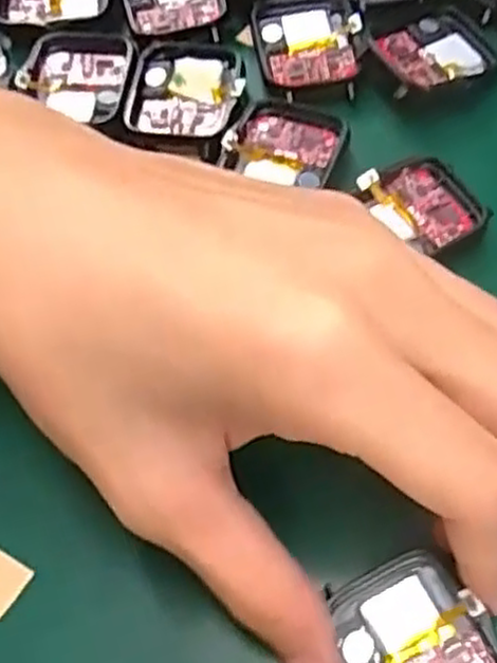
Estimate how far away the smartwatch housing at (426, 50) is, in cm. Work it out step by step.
Edge pixels: (378, 81), (483, 36)
Physical size ≈ 4.0 cm
Apparent size = √((483 - 378)² + (81 - 36)²) = 114 px
Focal length ≈ 760 px
Depth = focal length · physical size / apparent size = 760 · 4.0 / 114 = 26.7 cm
